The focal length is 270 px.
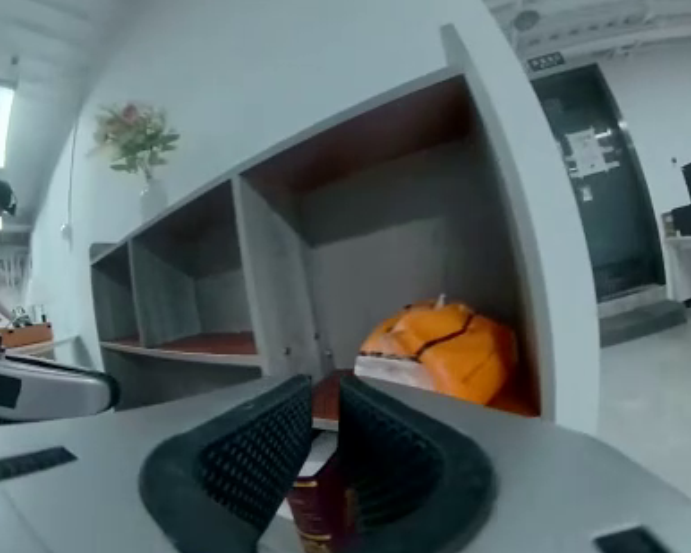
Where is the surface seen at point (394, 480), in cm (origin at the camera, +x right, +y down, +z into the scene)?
(1.6, 6.5, 7.7)

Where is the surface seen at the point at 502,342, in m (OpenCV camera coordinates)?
(0.144, 0.063, 0.234)

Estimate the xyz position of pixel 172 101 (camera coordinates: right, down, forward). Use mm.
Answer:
(-467, -470, 559)

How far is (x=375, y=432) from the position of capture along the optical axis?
0.287 feet

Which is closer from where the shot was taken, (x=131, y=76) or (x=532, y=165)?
(x=532, y=165)

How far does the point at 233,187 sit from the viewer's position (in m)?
0.283

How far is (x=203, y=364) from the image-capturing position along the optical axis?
0.545 meters

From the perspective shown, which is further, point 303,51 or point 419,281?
point 303,51

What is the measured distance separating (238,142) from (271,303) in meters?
0.344

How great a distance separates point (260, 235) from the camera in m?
0.302

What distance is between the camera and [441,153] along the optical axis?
0.302 metres

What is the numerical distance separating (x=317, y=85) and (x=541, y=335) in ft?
1.456

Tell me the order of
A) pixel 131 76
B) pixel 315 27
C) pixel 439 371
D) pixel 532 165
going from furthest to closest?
1. pixel 131 76
2. pixel 315 27
3. pixel 532 165
4. pixel 439 371

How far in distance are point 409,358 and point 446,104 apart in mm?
223

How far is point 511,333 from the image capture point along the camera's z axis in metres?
0.251

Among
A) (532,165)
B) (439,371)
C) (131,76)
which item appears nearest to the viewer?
(439,371)

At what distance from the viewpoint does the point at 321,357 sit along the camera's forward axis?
372mm

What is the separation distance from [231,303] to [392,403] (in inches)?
17.95

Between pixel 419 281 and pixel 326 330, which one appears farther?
pixel 326 330

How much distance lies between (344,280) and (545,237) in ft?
0.835

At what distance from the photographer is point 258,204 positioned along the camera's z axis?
304 mm

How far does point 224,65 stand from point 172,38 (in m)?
0.414

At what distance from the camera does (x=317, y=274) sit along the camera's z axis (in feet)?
1.281
